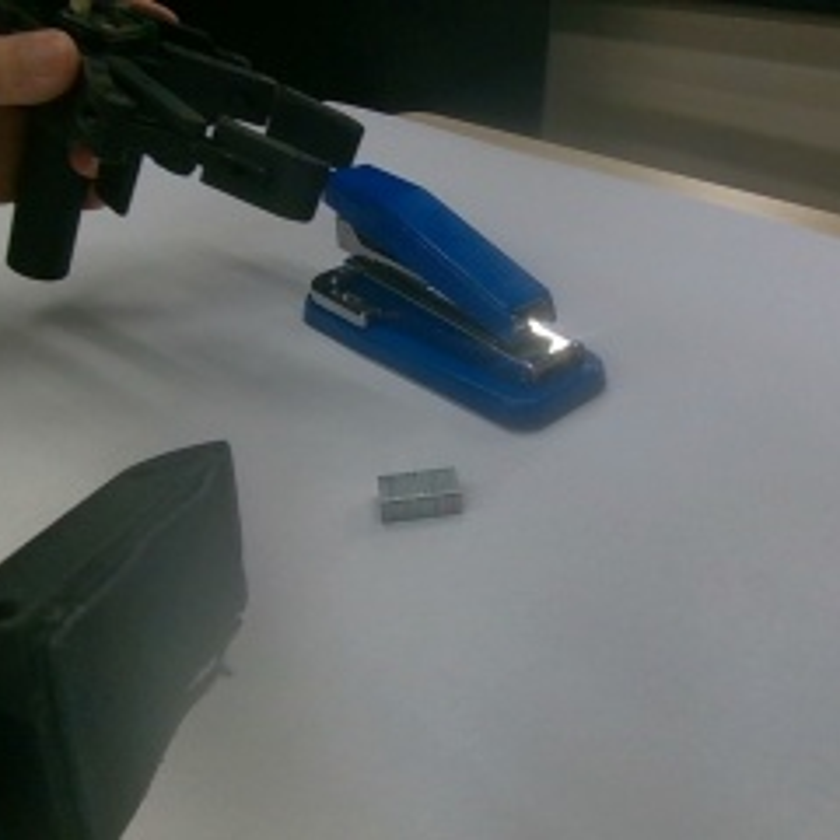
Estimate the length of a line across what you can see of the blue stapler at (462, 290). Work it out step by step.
True size ≈ 5.7 cm
Edge pixels: (418, 378), (488, 241)
Size in pixels = √((488 − 418)² + (378 − 241)²) = 154 px
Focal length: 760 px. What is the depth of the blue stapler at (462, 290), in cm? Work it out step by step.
Depth = focal length × true size / size in pixels = 760 × 5.7 / 154 = 28.1 cm
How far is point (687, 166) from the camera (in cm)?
161.1
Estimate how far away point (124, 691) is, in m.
0.06
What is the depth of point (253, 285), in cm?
35.6
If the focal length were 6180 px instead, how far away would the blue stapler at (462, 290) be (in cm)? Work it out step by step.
Depth = focal length × true size / size in pixels = 6180 × 5.7 / 154 = 228.7 cm
